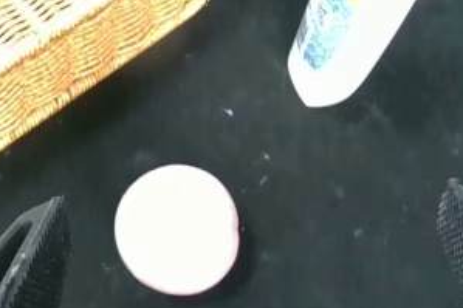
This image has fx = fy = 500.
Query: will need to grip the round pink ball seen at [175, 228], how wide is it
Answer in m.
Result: 0.065 m
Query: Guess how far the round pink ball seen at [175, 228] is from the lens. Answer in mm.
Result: 256 mm
